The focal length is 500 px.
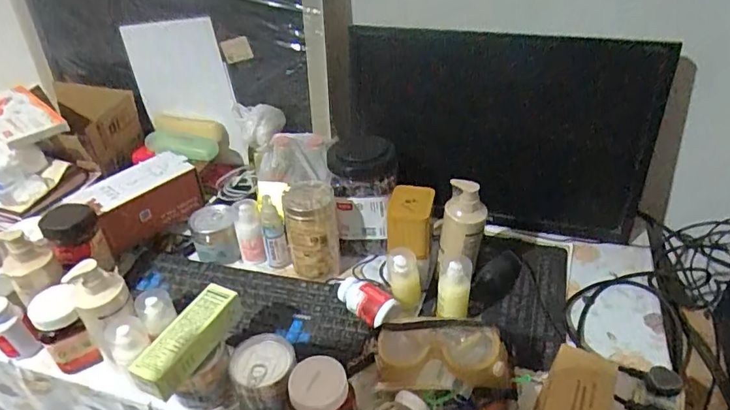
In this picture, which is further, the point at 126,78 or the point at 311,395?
the point at 126,78

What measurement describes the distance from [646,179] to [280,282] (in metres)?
0.640

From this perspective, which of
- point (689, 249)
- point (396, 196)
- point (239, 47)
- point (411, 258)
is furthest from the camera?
point (239, 47)

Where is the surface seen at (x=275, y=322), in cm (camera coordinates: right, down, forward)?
(-13.4, 17.6, 75.8)

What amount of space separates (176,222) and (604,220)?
786 mm

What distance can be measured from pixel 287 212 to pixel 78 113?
595 millimetres

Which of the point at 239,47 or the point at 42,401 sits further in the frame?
the point at 239,47

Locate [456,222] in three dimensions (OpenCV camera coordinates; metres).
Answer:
(0.136, 0.027, 0.743)

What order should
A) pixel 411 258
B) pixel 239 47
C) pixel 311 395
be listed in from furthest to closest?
pixel 239 47 > pixel 411 258 > pixel 311 395

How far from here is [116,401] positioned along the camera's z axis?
71.1cm

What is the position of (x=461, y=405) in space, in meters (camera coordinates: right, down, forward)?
(0.116, 0.241, 0.600)

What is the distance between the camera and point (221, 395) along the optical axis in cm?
67.5

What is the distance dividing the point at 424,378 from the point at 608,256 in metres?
0.459

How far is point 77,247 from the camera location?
74.0 cm

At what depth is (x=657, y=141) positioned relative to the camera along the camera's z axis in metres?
0.813

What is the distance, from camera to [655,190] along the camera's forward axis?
2.860ft

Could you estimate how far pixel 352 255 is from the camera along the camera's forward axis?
89.1 centimetres

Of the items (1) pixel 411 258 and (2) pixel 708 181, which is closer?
(1) pixel 411 258

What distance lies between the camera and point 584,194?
0.918 meters

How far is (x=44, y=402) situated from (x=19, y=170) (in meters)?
0.386

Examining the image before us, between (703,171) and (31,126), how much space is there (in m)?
1.177

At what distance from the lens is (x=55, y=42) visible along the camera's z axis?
1101 millimetres

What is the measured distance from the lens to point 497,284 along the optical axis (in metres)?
0.815
